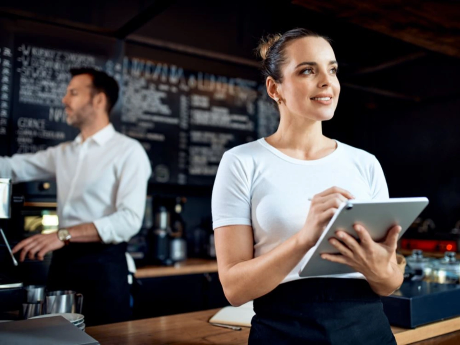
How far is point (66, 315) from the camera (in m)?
1.22
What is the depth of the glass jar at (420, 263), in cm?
180.2
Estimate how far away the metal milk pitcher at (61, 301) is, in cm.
132.4
